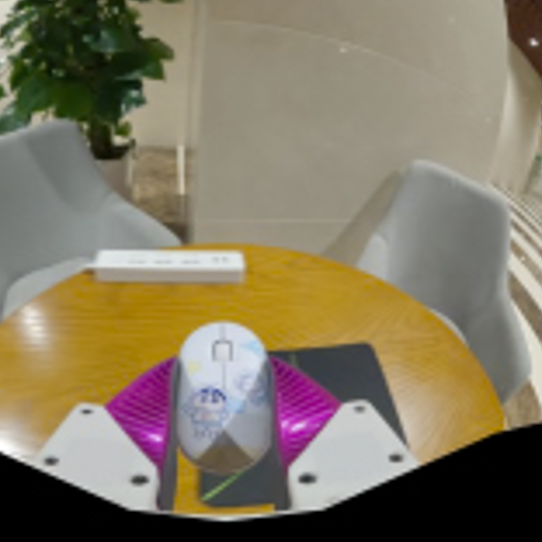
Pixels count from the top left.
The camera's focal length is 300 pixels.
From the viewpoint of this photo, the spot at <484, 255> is 90 cm away.
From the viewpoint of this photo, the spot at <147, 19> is 211 cm away.
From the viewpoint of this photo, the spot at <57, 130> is 72 cm away.
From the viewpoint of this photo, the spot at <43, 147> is 71 cm away.
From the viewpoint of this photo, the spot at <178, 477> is 24 cm away.
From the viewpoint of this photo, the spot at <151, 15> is 209 cm away.
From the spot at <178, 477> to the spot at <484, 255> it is 112 cm.
